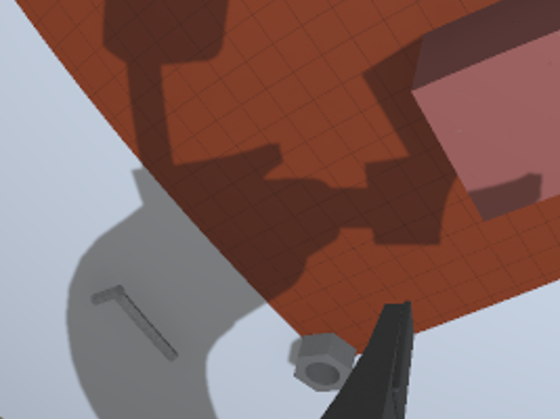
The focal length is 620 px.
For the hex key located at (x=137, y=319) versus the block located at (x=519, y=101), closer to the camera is the block.
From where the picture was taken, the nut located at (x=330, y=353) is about 13.3 inches away.
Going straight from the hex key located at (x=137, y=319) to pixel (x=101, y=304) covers 1.2 inches.
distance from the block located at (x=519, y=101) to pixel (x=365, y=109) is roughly 3.5 inches
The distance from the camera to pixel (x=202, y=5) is 10.1 inches.
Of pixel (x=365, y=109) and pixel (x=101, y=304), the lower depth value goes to pixel (x=365, y=109).
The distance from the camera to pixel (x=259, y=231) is 12.6 inches.
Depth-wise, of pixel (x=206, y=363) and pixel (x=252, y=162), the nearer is pixel (x=252, y=162).
